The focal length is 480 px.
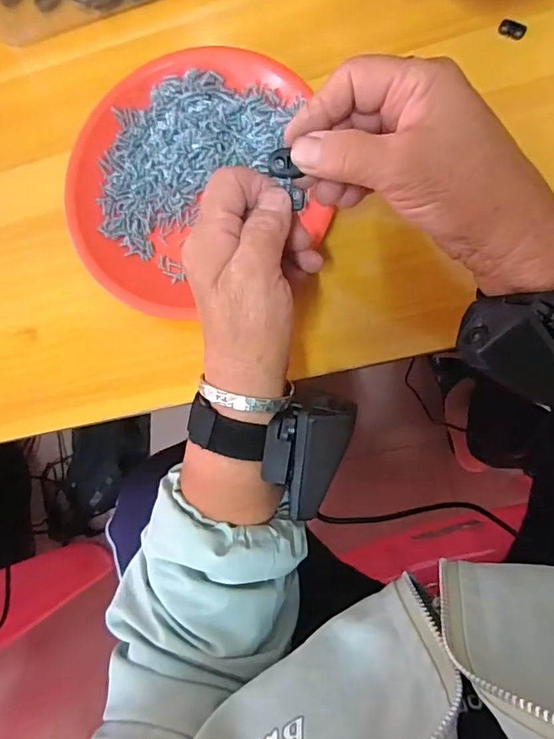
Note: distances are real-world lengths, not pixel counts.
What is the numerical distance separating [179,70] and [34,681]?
3.833 ft

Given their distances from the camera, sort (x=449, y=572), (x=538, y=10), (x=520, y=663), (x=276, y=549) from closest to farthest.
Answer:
(x=520, y=663)
(x=449, y=572)
(x=276, y=549)
(x=538, y=10)

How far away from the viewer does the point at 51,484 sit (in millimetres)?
891

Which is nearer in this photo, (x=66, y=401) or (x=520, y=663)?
(x=520, y=663)

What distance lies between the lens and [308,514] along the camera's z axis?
0.266m

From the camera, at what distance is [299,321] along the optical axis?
340mm

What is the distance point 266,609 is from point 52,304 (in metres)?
0.280

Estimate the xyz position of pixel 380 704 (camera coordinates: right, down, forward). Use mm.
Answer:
(45, 145, 209)

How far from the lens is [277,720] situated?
8.61 inches

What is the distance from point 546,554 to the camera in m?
0.404

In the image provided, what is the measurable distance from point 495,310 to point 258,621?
21.2cm

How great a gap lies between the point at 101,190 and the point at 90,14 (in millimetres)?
156

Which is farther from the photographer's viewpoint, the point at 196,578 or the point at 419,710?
the point at 196,578

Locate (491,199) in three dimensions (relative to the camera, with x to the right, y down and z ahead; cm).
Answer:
(9.4, -7.4, 21.0)

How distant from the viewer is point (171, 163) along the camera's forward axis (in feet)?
1.169

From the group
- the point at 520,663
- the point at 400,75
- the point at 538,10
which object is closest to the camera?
the point at 520,663

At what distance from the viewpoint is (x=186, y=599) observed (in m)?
0.270

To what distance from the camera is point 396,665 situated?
219mm

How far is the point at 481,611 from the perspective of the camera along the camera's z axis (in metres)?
0.220

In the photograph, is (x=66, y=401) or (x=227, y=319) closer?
(x=227, y=319)

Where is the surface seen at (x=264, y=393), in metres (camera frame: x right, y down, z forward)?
(-0.007, 0.013, 0.255)

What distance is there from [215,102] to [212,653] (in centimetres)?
36.1

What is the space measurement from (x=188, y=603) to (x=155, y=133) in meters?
0.322
